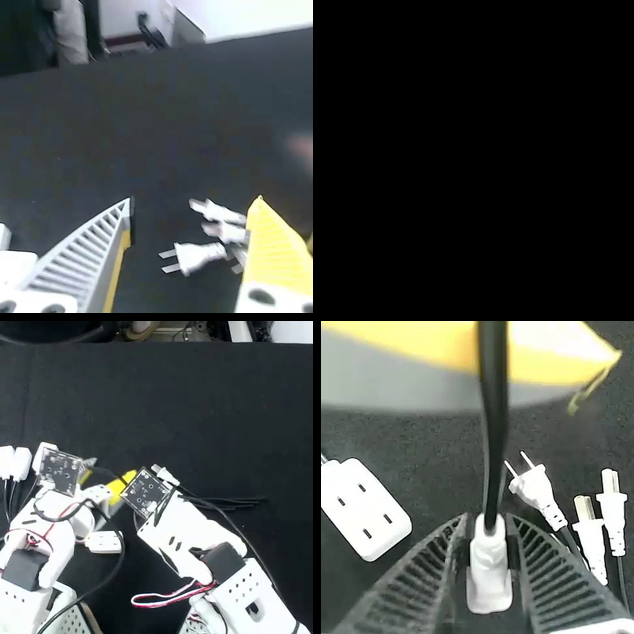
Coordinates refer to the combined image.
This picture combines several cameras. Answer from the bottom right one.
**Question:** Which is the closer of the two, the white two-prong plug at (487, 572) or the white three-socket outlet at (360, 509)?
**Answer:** The white two-prong plug.

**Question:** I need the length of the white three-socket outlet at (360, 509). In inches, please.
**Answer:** 2.2 inches.

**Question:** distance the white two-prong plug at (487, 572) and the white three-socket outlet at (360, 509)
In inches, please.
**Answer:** 3.8 inches.

